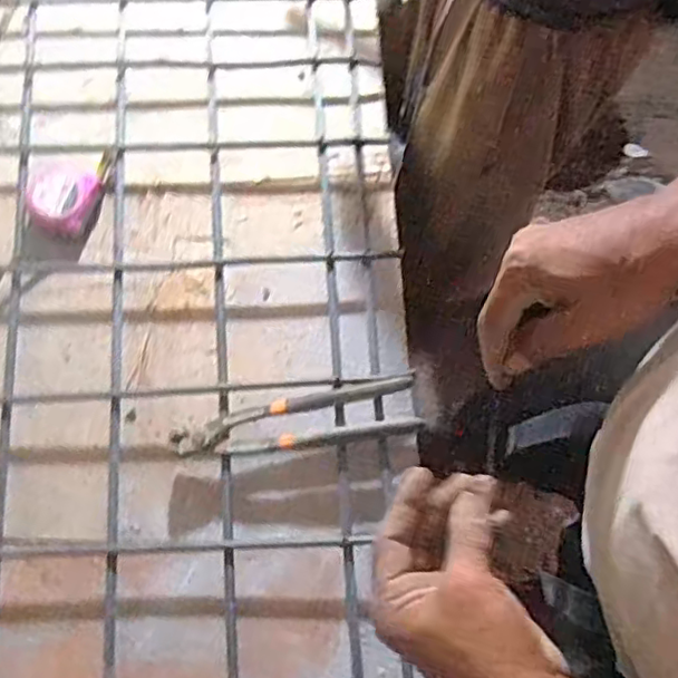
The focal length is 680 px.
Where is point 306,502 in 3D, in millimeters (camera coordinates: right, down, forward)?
(-30, 151, 633)

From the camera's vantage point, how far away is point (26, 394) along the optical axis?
0.642 metres

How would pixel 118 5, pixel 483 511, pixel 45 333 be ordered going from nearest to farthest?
pixel 483 511
pixel 45 333
pixel 118 5

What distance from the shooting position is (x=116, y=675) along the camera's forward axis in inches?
22.46

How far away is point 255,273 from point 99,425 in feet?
0.691

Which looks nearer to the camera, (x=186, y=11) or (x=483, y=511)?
(x=483, y=511)

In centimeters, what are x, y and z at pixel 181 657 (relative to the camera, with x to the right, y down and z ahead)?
(-13.4, 27.0, 58.0)

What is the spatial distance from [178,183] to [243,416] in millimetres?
274

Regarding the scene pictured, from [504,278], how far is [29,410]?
0.462 meters

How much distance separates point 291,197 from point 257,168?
50mm

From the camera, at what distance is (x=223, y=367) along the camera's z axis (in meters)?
0.667

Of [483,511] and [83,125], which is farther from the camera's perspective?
[83,125]

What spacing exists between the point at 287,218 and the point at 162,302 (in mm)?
158

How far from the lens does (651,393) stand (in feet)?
1.201

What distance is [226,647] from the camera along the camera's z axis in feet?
1.898

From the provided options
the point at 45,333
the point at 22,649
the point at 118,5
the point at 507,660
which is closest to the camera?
the point at 507,660

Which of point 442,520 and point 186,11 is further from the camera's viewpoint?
point 186,11

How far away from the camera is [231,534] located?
60.6 cm

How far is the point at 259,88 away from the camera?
2.506 ft

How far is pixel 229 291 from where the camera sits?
70.5 cm

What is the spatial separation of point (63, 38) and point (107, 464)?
505 millimetres

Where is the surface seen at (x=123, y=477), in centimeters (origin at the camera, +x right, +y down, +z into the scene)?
(-20.2, 13.0, 64.0)

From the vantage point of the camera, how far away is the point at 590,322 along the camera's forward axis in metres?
0.400
